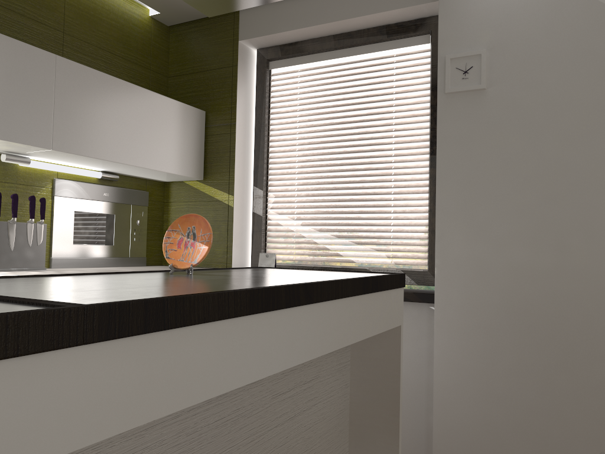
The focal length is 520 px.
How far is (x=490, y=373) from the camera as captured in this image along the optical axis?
2.33 metres

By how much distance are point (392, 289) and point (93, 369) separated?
51.0 inches

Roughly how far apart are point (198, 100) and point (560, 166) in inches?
84.6

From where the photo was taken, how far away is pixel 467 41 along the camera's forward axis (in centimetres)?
245

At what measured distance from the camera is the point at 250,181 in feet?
10.9

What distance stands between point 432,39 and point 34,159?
215 centimetres

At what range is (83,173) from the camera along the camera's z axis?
2.84 metres

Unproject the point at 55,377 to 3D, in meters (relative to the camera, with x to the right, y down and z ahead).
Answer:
(-0.32, 0.20, 0.68)

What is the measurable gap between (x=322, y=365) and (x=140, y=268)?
1.54 meters

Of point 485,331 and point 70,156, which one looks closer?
point 485,331

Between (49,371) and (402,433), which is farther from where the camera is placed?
(402,433)

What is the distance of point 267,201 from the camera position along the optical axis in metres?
3.29

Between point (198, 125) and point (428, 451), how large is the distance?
223 centimetres

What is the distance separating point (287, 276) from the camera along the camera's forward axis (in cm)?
163

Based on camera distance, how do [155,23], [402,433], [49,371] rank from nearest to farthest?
[49,371] < [402,433] < [155,23]

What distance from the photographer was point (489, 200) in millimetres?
2369

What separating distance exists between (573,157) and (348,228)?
48.6 inches

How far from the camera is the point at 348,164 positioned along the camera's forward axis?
3.03 m

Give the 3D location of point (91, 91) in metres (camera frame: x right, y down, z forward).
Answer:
(-1.02, -0.65, 2.53)

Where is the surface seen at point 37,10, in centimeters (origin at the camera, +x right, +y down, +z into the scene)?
(-133, -109, 264)

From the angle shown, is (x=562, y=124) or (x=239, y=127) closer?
(x=562, y=124)

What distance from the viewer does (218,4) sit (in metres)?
1.66

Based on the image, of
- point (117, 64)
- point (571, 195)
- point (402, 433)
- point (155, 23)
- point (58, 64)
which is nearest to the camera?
point (571, 195)
